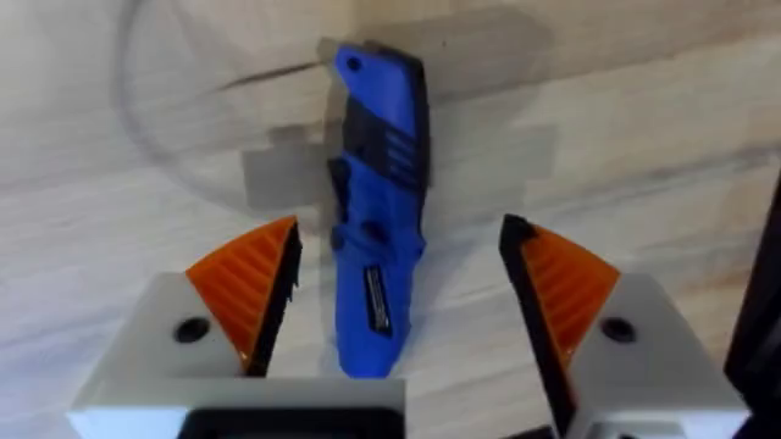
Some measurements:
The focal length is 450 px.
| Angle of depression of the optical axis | 61 degrees |
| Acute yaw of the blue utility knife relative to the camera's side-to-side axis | 88 degrees |
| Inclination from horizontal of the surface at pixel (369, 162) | 19 degrees |
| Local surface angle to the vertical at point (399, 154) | 86 degrees |
